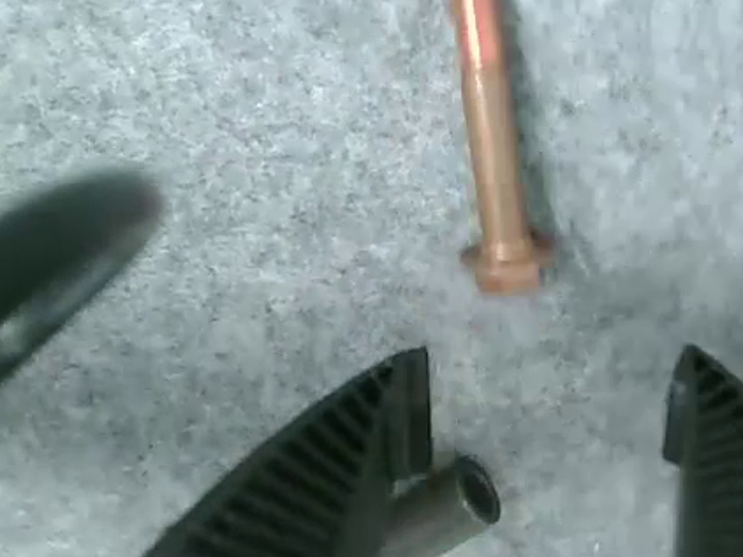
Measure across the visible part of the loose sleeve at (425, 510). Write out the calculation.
Real size: about 1.9 cm
Edge pixels: (408, 486), (453, 549)
Size in the image = sqrt((453 - 408)^2 + (549 - 486)^2) = 77 px
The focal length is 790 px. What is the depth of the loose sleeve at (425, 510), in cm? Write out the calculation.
Distance from the camera = focal length * real size / size in the image = 790 * 1.9 / 77 = 19.5 cm
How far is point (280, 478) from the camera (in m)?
0.100
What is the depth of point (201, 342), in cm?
19.6
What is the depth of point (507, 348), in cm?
19.2
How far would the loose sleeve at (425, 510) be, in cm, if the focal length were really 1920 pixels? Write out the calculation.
Distance from the camera = focal length * real size / size in the image = 1920 * 1.9 / 77 = 47.4 cm
